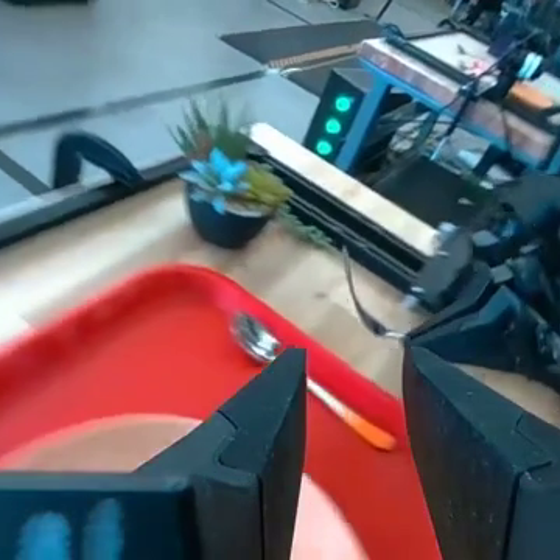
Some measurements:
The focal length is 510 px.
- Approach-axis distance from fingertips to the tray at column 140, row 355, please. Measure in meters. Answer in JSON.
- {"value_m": 0.266}
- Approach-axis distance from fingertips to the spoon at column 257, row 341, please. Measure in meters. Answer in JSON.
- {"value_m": 0.310}
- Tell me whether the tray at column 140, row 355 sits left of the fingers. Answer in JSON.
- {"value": true}
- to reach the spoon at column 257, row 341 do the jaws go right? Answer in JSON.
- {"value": false}
